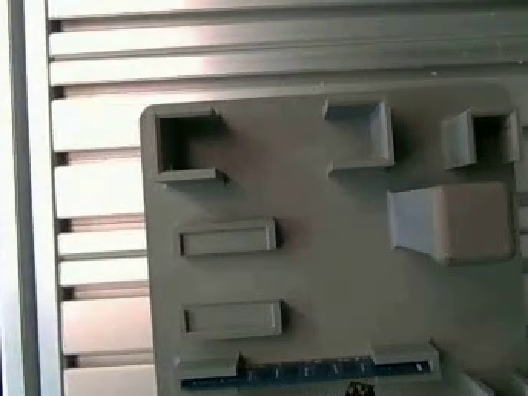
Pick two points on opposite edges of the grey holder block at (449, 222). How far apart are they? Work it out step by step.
True span ≈ 2.9 cm
Endpoints: (448, 184), (452, 263)
Span in the image = √((452 − 448)² + (263 − 184)²) = 79 px
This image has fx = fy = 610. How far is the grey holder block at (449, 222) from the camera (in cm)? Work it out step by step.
Distance = focal length × true span / span in the image = 610 × 2.9 / 79 = 22.4 cm
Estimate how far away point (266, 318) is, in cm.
34.3
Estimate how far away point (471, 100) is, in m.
0.361
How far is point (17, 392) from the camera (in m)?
0.354
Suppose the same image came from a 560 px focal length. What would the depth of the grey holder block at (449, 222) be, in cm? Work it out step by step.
Distance = focal length × true span / span in the image = 560 × 2.9 / 79 = 20.6 cm
